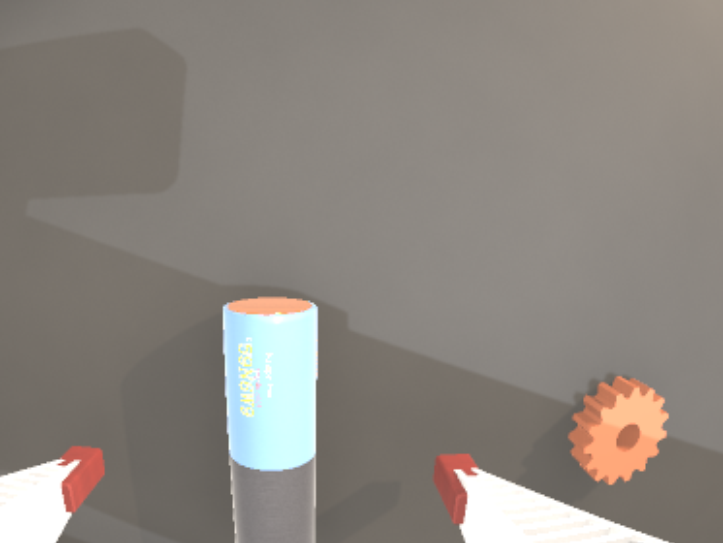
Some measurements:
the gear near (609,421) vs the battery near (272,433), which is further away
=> the gear
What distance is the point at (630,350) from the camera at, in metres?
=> 0.136m
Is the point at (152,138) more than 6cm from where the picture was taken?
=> yes
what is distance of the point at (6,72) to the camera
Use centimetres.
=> 10.6cm
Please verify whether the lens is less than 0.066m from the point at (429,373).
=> no
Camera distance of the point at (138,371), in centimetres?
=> 12.1cm
